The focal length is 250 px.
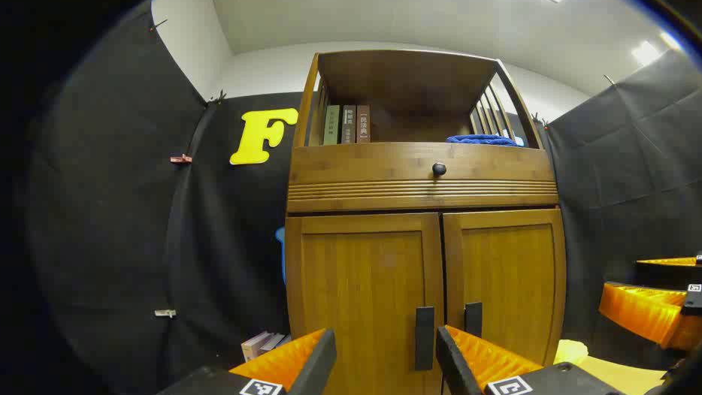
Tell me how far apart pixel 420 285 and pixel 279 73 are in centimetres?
208.8

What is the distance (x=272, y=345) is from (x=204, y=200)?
0.678 m

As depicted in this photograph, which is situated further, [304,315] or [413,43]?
[413,43]

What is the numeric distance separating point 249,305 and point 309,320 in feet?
1.726

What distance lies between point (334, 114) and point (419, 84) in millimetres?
332

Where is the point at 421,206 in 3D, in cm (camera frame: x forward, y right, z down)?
(41.3, 12.4, 1.7)

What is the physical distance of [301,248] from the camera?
0.412 m

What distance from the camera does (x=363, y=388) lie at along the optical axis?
12.90 inches

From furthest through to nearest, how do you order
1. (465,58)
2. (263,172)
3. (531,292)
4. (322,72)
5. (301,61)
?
(301,61) → (263,172) → (322,72) → (465,58) → (531,292)

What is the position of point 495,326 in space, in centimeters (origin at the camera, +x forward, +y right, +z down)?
(32.9, 26.5, 27.4)

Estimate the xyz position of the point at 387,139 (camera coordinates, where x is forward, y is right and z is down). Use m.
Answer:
(0.893, 0.135, -0.256)

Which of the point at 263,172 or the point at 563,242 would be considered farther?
the point at 263,172

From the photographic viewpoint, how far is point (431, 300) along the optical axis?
0.366 metres

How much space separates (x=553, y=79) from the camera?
1.633 meters

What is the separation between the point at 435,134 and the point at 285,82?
1.424 meters

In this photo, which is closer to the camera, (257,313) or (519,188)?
(519,188)

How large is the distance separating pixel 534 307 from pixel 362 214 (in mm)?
407

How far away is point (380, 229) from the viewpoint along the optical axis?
0.410 meters

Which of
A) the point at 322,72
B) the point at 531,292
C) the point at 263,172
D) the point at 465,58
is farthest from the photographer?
the point at 263,172

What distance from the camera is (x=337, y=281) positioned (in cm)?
39.5

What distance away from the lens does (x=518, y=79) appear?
1.580 meters

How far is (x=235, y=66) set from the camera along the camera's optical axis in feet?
6.041

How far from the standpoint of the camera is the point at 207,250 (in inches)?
31.31
